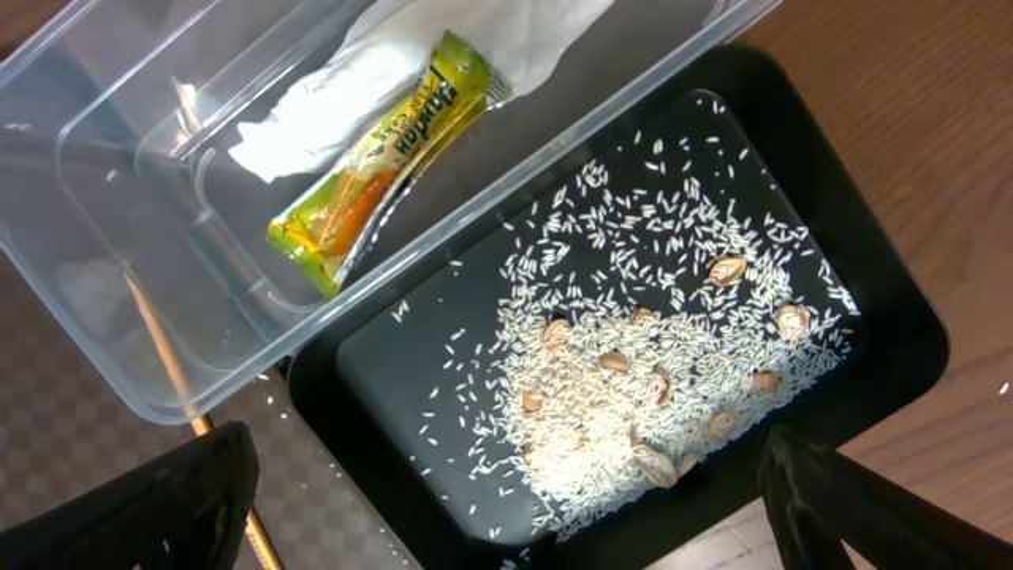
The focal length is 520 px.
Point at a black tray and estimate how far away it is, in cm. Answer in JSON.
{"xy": [891, 371], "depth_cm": 26.0}
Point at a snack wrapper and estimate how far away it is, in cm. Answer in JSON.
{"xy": [322, 230], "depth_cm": 25.1}
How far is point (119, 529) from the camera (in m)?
0.067
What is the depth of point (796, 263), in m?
0.268
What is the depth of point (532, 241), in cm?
27.1
